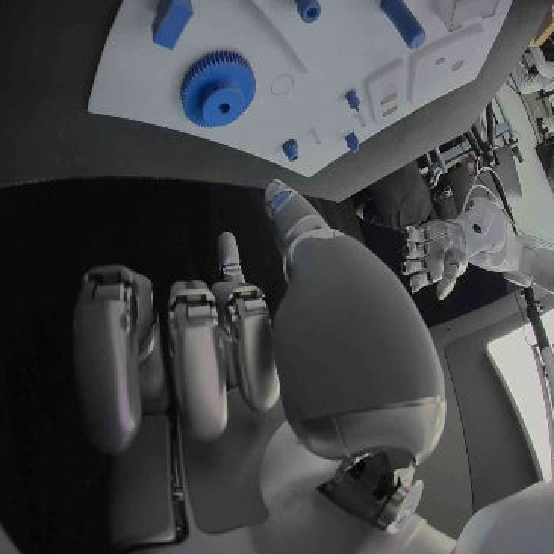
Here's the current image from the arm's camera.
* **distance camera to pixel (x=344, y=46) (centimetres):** 11.7
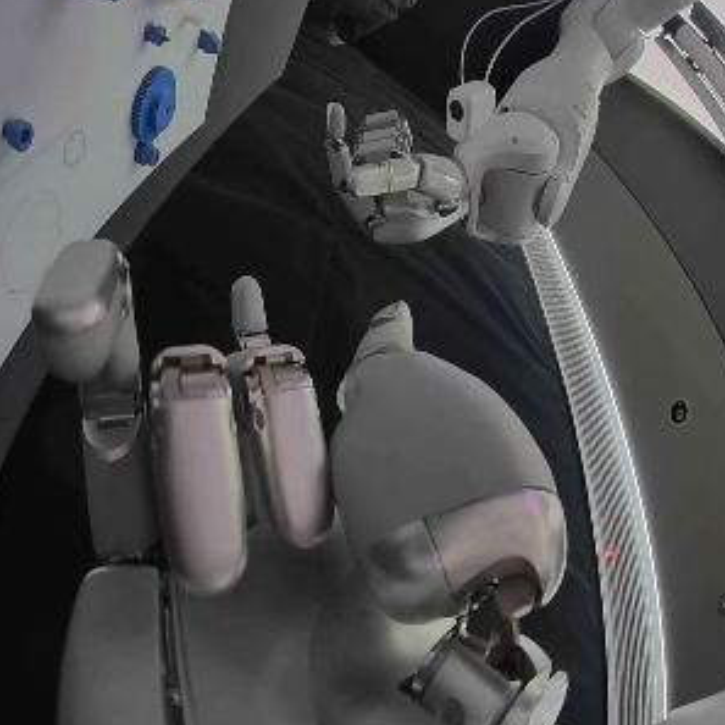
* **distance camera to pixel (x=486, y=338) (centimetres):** 132.2
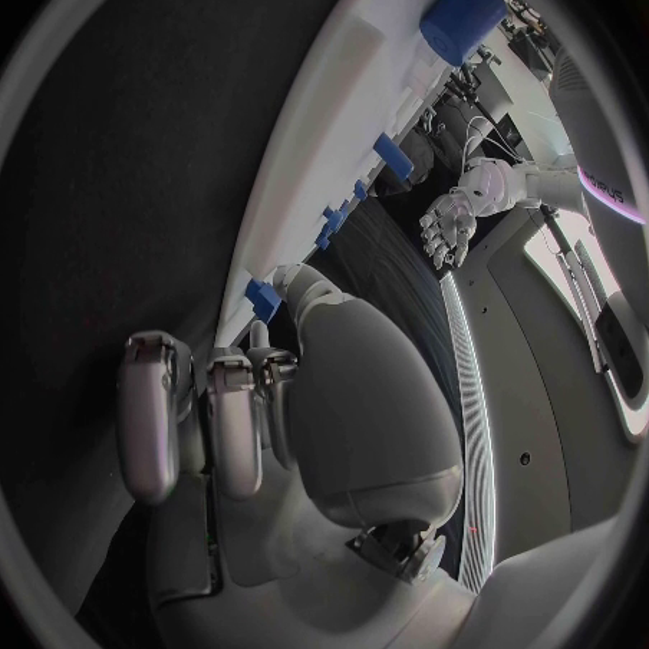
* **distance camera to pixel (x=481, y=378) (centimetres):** 149.5
